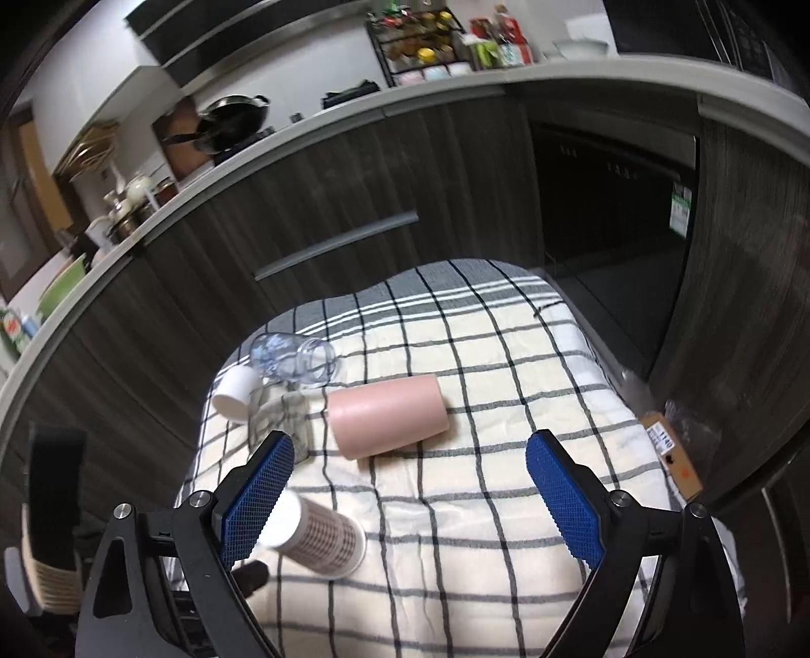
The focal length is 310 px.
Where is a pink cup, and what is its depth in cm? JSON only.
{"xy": [372, 419], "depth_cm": 27.6}
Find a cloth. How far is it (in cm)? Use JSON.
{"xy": [468, 567], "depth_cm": 20.8}
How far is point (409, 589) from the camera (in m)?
0.204
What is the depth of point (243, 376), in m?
0.385
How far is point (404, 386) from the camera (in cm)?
28.9
